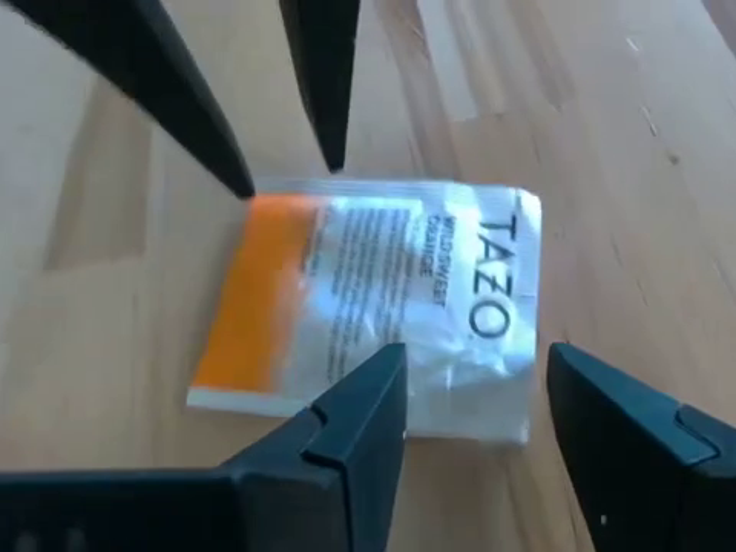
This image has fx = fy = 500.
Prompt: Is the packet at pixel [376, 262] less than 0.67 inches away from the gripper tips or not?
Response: no

